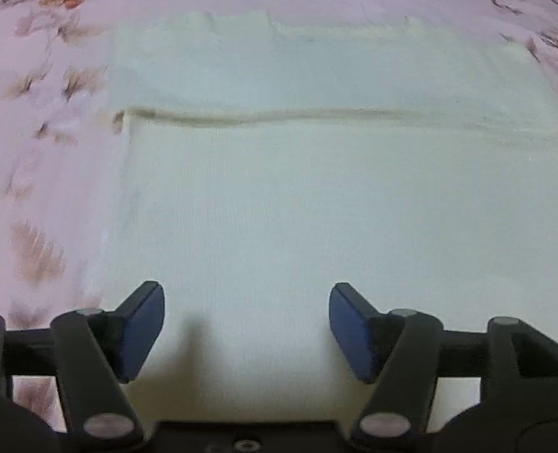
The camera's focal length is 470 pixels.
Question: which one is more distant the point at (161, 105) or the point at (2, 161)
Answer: The point at (161, 105)

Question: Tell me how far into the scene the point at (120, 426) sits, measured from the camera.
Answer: 2.4 in

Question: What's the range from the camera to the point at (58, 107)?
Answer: 12.2 in

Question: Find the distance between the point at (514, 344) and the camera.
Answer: 3.6 in

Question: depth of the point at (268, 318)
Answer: 8.8 in

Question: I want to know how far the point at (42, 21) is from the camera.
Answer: 15.1 in

